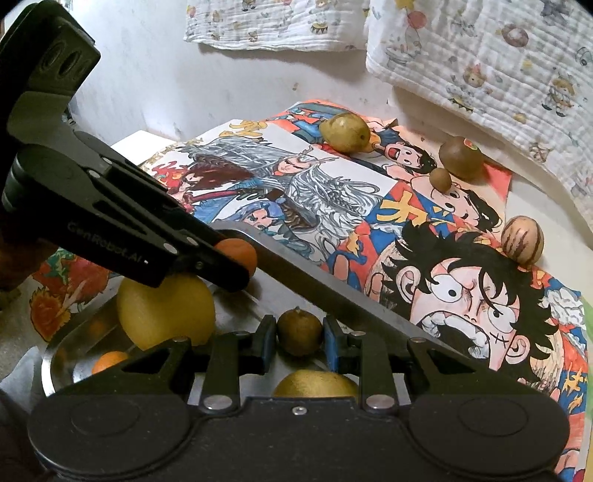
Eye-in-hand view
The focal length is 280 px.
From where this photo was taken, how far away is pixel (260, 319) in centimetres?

18 cm

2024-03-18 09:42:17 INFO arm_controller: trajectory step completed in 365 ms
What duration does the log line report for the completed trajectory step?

The log line reports a duration of 365 ms.

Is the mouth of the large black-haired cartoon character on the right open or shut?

Wide open

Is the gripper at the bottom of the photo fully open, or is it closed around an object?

The gripper is closed around a small, round, brown object.

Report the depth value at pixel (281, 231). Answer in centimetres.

23 cm

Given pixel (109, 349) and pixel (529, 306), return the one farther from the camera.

pixel (529, 306)

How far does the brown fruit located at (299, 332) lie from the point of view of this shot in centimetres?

14 cm

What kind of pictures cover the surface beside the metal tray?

Colourful cartoon-style illustrations

